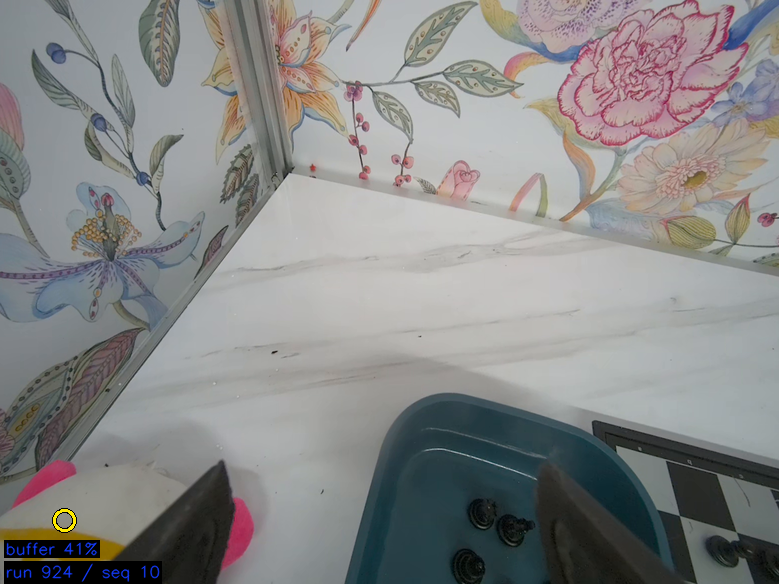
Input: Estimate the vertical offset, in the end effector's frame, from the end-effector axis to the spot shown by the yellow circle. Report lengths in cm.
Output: According to the wrist camera, the spot shown by the yellow circle sits relative to the claw's center line at 8.4 centimeters down.
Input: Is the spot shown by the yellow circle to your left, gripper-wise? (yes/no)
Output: Yes.
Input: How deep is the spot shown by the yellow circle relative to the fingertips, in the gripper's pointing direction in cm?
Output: Moving straight along its axis, the tool tip reaches the level of the spot shown by the yellow circle after 4.4 centimeters.
